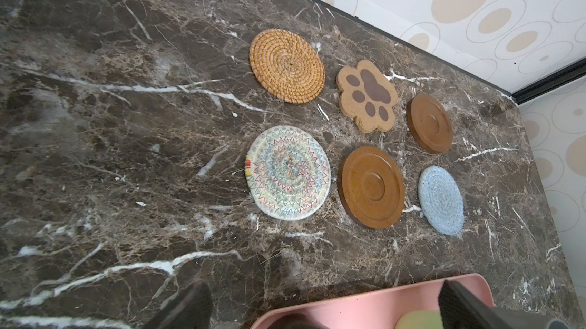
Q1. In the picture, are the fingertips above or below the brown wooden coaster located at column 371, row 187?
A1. below

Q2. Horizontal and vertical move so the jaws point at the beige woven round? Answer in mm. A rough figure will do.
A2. 50 millimeters left; 60 millimeters up

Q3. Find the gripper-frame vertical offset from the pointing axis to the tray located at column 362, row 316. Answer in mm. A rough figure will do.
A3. 182 millimeters down

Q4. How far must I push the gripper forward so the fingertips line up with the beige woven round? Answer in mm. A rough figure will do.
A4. 276 millimeters

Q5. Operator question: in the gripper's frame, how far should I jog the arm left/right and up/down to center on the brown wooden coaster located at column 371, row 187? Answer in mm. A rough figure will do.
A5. 66 millimeters right; 84 millimeters down

